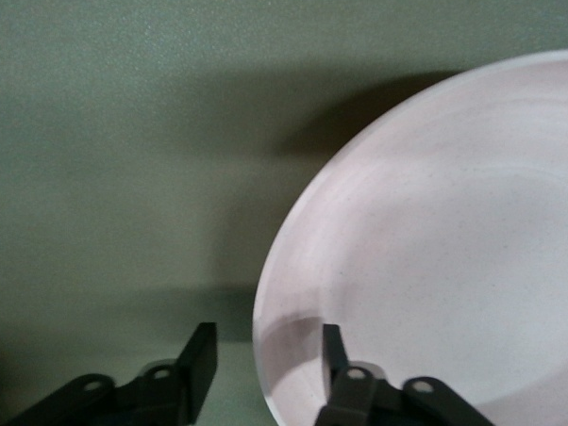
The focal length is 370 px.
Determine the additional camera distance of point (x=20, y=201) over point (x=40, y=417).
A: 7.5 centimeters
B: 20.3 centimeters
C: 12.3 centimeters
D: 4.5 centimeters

D

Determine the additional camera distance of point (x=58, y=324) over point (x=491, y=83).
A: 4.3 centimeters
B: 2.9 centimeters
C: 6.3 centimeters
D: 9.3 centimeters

A

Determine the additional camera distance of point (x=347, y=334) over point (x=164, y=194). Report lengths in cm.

2.1 centimeters.

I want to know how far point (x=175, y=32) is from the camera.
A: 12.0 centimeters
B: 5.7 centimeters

A

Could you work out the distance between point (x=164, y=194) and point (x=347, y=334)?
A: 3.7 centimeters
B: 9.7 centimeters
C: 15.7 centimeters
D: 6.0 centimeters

B

